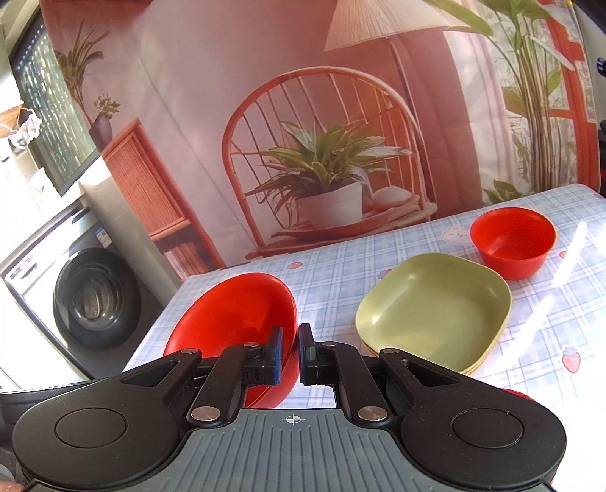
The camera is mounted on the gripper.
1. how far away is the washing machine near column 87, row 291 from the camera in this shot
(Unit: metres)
approximately 1.157 m
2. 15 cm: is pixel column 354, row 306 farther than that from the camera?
yes
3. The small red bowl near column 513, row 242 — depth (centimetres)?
approximately 29.4 cm
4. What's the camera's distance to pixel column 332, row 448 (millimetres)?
approximately 46 mm
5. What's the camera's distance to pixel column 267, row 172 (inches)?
approximately 22.4 in
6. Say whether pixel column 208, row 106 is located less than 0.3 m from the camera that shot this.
no
